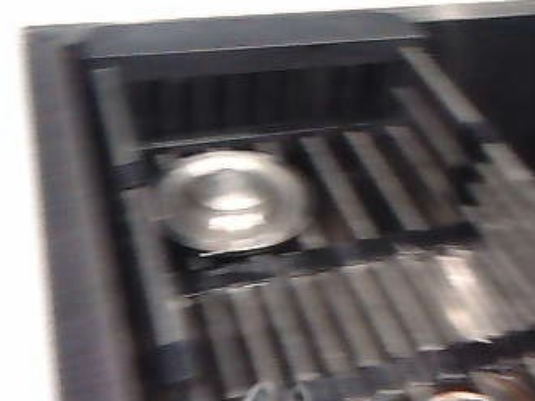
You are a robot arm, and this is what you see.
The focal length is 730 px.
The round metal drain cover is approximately 3.2 in in width.
